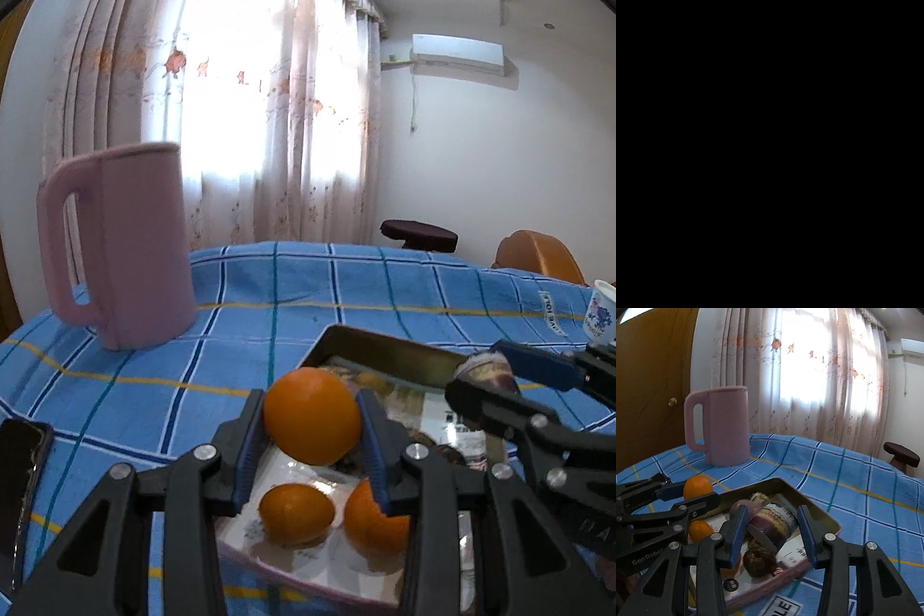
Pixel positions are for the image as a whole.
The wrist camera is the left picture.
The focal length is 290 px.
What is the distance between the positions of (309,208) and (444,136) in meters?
1.488

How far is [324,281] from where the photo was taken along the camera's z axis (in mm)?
387

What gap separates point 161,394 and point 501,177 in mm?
2664

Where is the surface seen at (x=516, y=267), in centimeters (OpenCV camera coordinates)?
(124.0, -26.1, 139.6)

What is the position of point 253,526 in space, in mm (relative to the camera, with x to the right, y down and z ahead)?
(-31, 122, 127)

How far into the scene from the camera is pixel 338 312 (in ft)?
1.175

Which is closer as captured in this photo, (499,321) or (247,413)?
(247,413)

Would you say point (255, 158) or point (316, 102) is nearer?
point (255, 158)

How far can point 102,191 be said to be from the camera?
0.202 metres

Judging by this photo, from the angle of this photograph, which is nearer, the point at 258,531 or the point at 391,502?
the point at 391,502

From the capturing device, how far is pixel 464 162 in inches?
77.64

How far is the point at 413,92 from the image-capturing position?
6.258ft

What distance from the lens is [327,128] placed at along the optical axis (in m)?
1.579

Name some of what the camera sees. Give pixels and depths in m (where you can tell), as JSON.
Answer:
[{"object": "pink jug", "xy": [125, 250], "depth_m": 0.238}, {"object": "black phone", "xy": [5, 497]}, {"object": "rectangular metal tray", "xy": [386, 353], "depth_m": 0.245}, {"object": "white printed mug", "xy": [606, 314]}, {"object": "blue checked tablecloth", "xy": [129, 379], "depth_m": 0.228}]

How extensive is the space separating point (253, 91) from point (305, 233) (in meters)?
0.883

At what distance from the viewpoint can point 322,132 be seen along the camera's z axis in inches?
60.40

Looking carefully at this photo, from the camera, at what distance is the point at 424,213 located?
2318mm

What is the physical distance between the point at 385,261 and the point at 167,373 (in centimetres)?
31.7
